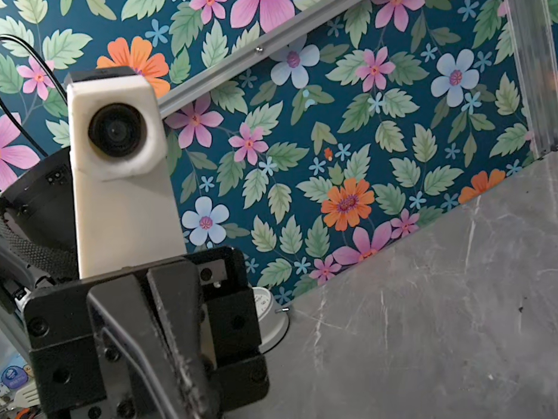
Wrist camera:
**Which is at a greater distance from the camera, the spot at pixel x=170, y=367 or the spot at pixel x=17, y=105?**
The spot at pixel x=17, y=105

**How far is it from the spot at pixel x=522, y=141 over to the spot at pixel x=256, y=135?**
~0.517 metres

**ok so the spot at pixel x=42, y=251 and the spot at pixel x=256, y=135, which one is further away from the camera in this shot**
The spot at pixel x=256, y=135

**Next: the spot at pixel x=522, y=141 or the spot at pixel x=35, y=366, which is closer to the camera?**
The spot at pixel x=35, y=366

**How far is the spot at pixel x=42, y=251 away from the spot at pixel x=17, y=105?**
~0.501 metres

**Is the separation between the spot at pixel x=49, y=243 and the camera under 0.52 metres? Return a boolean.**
True

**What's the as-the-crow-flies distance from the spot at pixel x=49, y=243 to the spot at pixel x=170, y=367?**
~0.149 metres

